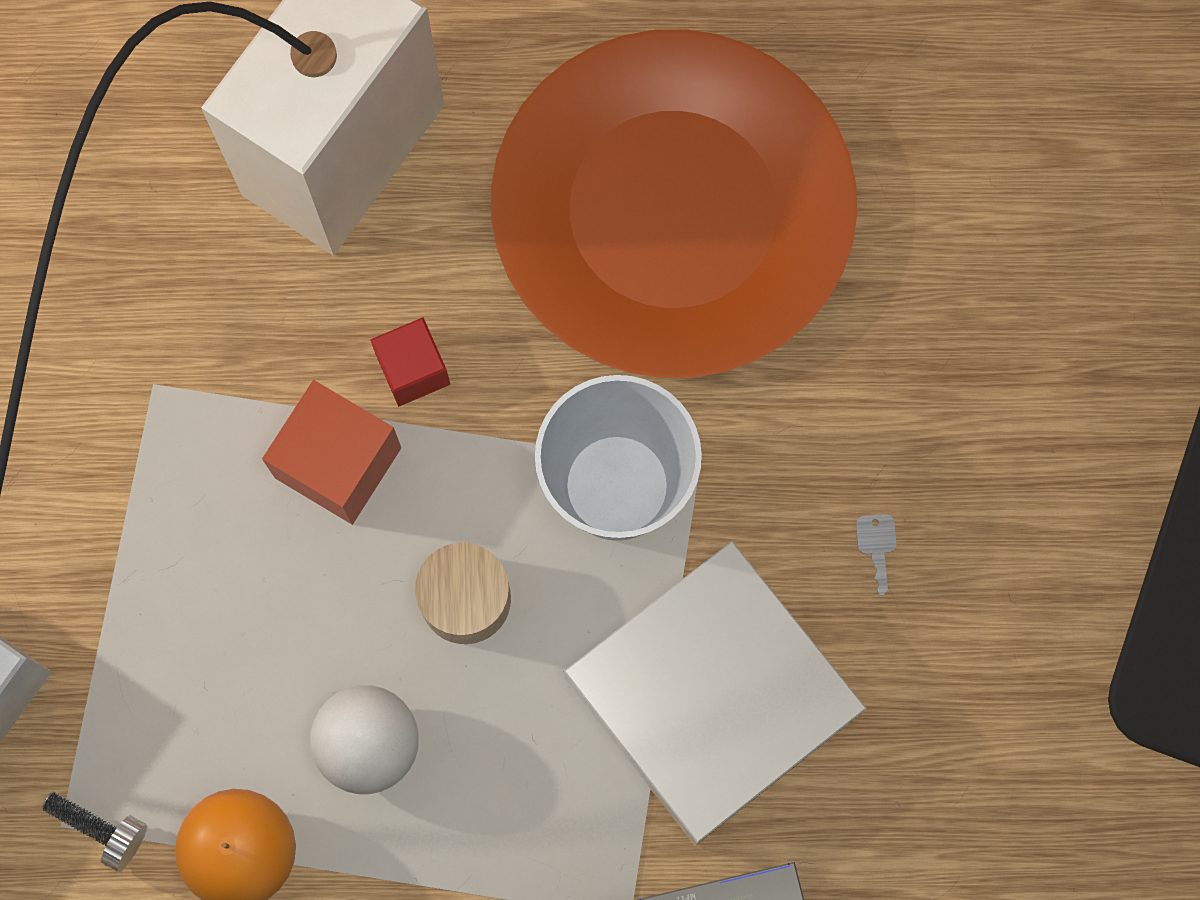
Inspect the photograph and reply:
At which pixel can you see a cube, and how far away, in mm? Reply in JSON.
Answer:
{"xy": [332, 452], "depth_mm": 1204}

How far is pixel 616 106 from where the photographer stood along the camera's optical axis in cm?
129.4

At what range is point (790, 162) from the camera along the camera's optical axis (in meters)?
1.285

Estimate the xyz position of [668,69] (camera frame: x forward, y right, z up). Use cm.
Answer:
(129.4, 3.9, 21.6)

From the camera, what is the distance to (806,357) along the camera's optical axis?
4.165 ft

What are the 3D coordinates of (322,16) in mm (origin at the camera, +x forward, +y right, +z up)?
(1164, -142, 222)

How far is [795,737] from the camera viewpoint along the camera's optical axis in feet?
3.900

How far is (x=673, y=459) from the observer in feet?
4.018

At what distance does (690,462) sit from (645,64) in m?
0.250

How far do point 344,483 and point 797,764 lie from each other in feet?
0.926

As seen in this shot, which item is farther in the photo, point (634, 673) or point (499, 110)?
point (499, 110)

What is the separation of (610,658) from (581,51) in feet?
1.172

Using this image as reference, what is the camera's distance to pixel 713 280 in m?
1.275

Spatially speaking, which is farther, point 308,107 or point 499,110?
point 499,110

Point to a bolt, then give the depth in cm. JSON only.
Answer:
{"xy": [100, 830], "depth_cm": 119.2}

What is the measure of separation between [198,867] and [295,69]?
0.408m

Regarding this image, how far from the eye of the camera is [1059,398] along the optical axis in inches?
49.78

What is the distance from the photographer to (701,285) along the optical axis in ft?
4.181
